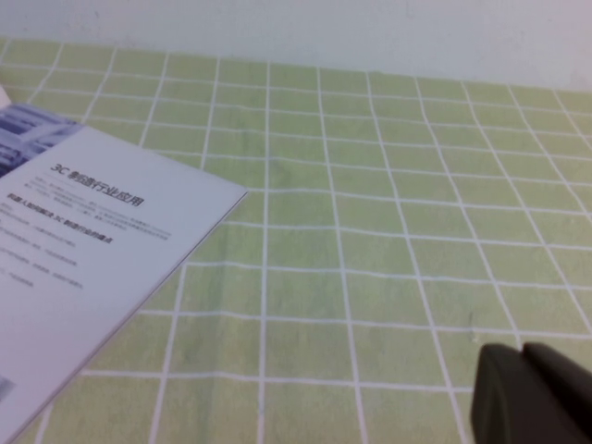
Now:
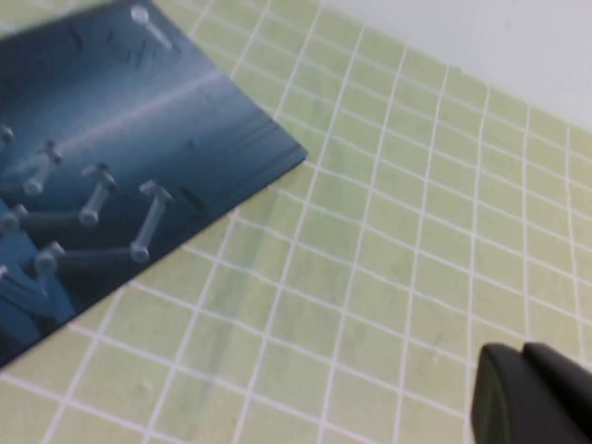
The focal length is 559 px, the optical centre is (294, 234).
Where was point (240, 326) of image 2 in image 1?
[228, 377]
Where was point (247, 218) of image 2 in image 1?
[201, 260]
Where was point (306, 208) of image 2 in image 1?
[267, 231]
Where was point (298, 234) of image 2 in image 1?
[266, 259]
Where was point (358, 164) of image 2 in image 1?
[308, 176]
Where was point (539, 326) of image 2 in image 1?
[576, 270]
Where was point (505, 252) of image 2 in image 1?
[502, 210]
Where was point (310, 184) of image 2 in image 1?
[263, 208]
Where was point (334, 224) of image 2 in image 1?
[303, 238]
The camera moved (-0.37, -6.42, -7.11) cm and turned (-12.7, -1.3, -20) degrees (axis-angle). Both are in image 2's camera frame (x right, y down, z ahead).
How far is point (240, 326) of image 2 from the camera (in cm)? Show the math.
Same point in image 1: (228, 377)
Lens distortion: small
With the camera's turn undone = (228, 377) rotated by (12.7, 1.3, 20) degrees = (220, 224)
Shift in y = 224 − 326 = -102 px
Pixels from centre = 224 − 234 = -10 px
Depth = (focal length × move down − pixels from centre × move ahead) / shift = (559 × (-6.42) − (-10) × (-7.11)) / (-102) = (-3588.78 − 71.1) / (-102) = -3659.88 / (-102) = 35.9 cm
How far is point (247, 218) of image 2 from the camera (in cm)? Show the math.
Same point in image 1: (201, 260)
Lens distortion: small
With the camera's turn undone = (201, 260) rotated by (12.7, 1.3, 20) degrees = (230, 106)
Shift in y = 106 − 218 = -112 px
Pixels from centre = 106 − 234 = -128 px
Depth = (focal length × move down − pixels from centre × move ahead) / shift = (559 × (-6.42) − (-128) × (-7.11)) / (-112) = (-3588.78 − 910.08) / (-112) = -4498.86 / (-112) = 40.2 cm
